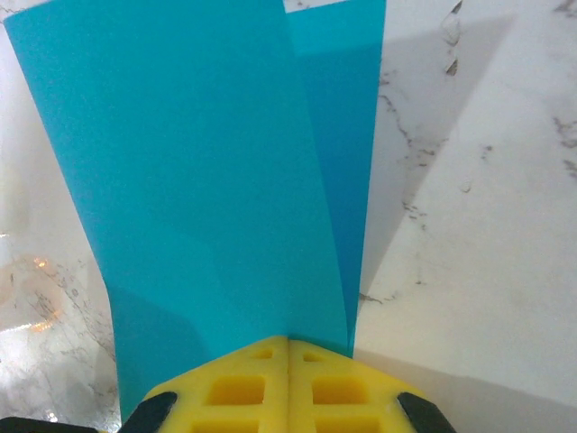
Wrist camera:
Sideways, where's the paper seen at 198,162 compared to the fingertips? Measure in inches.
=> 1.0in to the left
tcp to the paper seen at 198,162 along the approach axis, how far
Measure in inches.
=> 0.8in
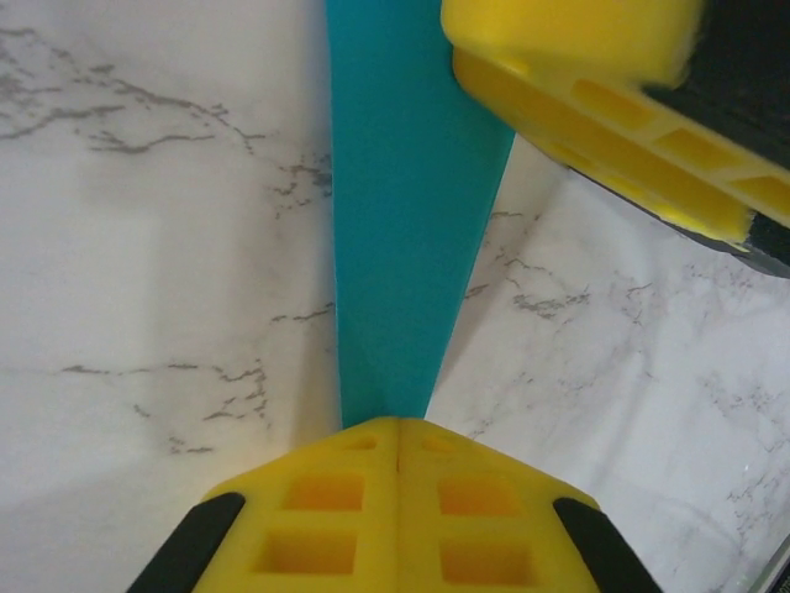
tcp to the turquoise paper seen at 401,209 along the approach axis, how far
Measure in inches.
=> 0.5in
